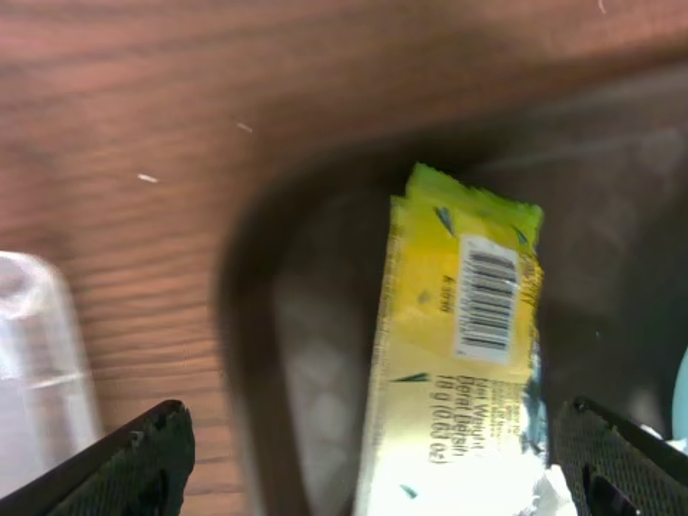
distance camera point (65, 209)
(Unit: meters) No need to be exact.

0.17 m

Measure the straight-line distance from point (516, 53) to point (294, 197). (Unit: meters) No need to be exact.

0.09 m

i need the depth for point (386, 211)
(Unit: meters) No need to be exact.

0.15 m

